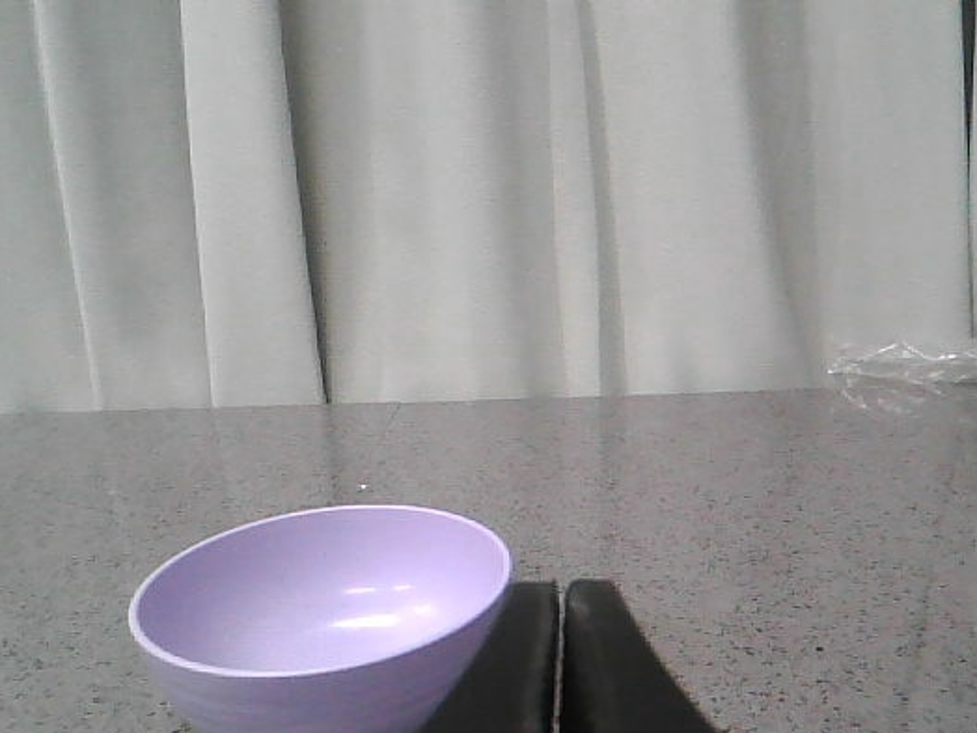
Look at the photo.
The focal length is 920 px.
The lateral shift required before the jaws line up with the lavender bowl at pixel (306,635) is 10.1 centimeters to the left.
The fingertips would draw even with the lavender bowl at pixel (306,635) after a forward move of 21.7 centimeters.
